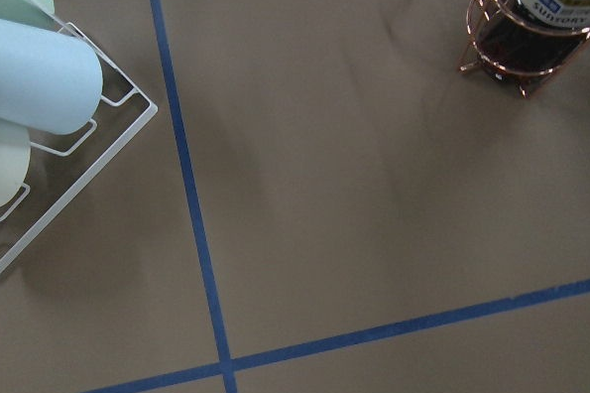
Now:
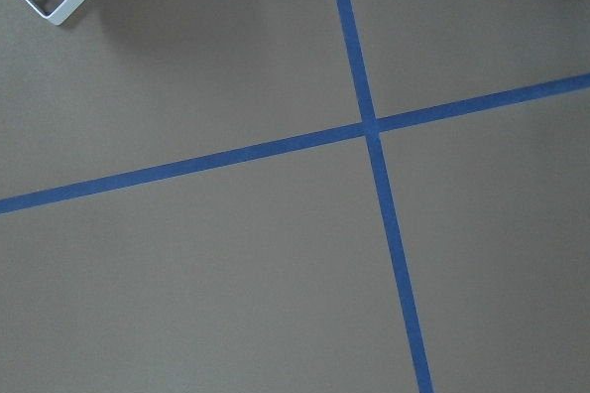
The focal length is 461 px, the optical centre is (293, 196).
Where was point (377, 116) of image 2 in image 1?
[232, 357]
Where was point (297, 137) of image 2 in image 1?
[167, 375]
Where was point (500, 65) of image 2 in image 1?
[335, 311]
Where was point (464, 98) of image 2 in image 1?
[305, 341]
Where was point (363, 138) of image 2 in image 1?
[220, 376]
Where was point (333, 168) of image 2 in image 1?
out of view
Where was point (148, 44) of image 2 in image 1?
[55, 295]
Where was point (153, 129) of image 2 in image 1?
[55, 366]
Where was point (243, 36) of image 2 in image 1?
[127, 288]
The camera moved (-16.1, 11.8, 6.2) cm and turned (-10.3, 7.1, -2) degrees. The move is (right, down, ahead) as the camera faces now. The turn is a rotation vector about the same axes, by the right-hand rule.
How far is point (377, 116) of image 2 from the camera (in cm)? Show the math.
Match in image 1: (232, 357)
Lens distortion: small
Corrected for the turn = (232, 357) rotated by (10.3, -7.1, 2) degrees = (172, 268)
Parallax in x = 172 - 377 = -205 px
Pixels from centre = 172 - 293 = -121 px
Depth = (focal length * move right - pixels from centre * move ahead) / parallax = (461 * (-16.1) - (-121) * 6.2) / (-205) = (-7422.1 - (-750.2)) / (-205) = -6671.9 / (-205) = 32.5 cm
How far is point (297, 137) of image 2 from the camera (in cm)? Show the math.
Match in image 1: (167, 375)
Lens distortion: small
Corrected for the turn = (167, 375) rotated by (10.3, -7.1, 2) degrees = (107, 285)
Parallax in x = 107 - 297 = -190 px
Pixels from centre = 107 - 293 = -186 px
Depth = (focal length * move right - pixels from centre * move ahead) / parallax = (461 * (-16.1) - (-186) * 6.2) / (-190) = (-7422.1 - (-1153.2)) / (-190) = -6268.9 / (-190) = 33.0 cm
